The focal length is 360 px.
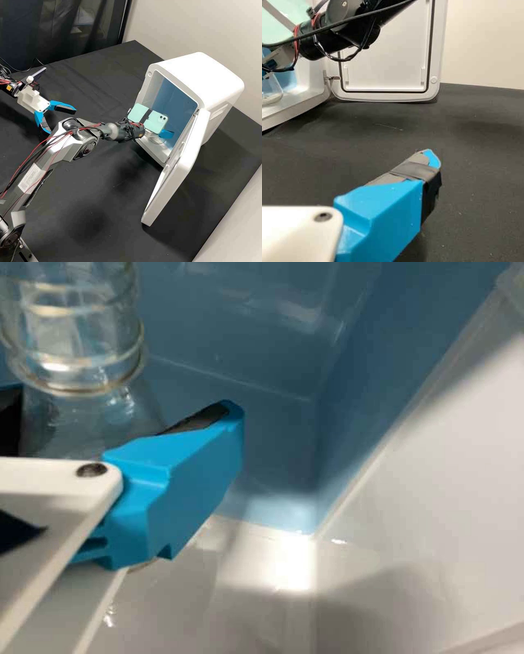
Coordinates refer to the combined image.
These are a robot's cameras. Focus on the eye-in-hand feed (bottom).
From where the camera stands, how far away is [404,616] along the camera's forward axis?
4.60 inches

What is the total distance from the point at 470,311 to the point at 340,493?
0.335 ft

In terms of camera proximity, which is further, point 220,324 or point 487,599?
point 220,324

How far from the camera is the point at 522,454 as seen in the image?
86 mm

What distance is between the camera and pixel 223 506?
0.698 ft

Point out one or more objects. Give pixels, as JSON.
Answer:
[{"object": "flask", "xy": [74, 335]}]

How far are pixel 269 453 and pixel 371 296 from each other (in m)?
0.118

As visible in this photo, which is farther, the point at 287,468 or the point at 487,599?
the point at 287,468

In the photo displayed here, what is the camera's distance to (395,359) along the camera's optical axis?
168 millimetres

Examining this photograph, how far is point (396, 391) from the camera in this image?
15.9cm

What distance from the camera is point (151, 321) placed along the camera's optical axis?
0.256 m

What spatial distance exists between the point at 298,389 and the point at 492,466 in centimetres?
20.0

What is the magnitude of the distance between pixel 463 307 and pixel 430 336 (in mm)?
19

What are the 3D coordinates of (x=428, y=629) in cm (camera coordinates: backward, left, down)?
(-10.4, -4.9, 4.9)

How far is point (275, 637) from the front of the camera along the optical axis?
176 millimetres

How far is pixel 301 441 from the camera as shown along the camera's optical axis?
258mm

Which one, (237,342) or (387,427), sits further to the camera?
(237,342)

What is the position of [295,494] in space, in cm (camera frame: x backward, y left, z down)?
(-22.8, -2.4, 2.3)
